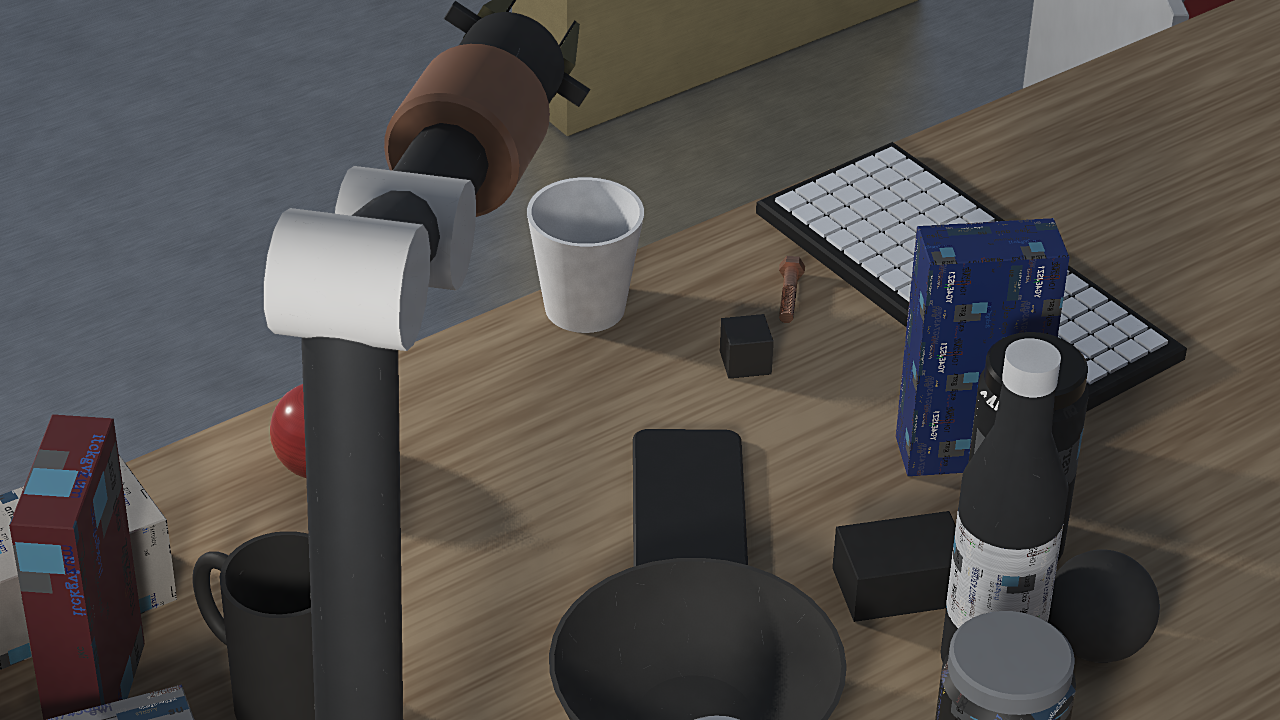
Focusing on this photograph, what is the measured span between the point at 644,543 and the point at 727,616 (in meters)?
0.094

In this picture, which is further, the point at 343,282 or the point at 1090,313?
the point at 1090,313

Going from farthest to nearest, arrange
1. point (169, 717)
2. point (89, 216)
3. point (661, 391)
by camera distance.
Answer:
point (89, 216), point (661, 391), point (169, 717)

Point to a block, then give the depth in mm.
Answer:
(746, 346), 1799 mm

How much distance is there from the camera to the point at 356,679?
1217 mm

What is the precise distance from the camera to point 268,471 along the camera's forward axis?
5.691 feet

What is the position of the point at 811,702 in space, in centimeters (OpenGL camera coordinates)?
(9.8, -19.6, -155.4)

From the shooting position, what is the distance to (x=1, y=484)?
2.880m

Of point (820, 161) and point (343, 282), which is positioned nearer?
point (343, 282)

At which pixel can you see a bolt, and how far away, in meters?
[791,278], 1.881 meters

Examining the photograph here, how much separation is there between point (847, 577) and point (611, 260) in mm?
296

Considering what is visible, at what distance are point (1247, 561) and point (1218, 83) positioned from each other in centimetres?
54.4

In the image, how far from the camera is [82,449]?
148.0 centimetres

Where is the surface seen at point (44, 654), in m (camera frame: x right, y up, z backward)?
(-0.328, -0.162, -1.493)

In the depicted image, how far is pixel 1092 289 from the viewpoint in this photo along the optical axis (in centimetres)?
187.0

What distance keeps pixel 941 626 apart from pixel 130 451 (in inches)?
58.37

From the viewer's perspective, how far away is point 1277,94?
2094 millimetres

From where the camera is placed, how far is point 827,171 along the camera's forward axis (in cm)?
197.9

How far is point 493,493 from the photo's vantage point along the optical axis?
5.650ft
